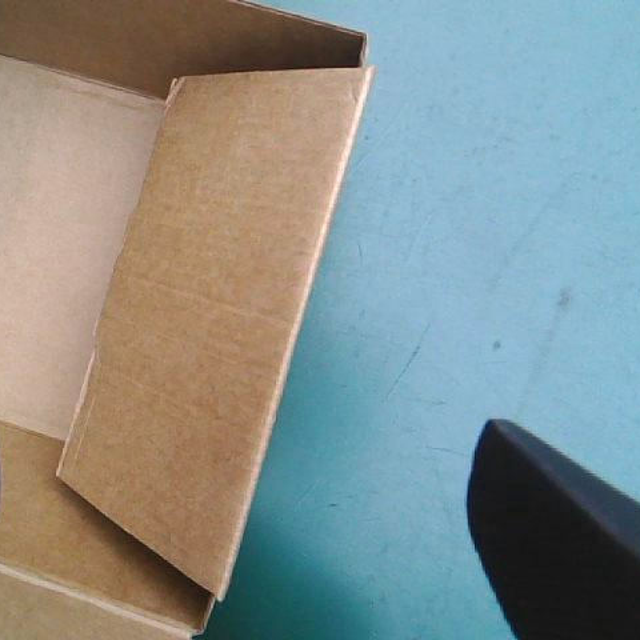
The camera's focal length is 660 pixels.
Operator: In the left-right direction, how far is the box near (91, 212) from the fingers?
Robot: left 71 mm
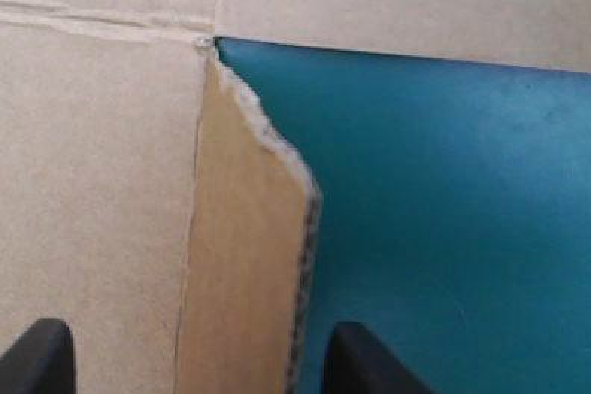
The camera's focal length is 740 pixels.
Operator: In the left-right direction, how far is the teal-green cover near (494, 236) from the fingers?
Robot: right 62 mm
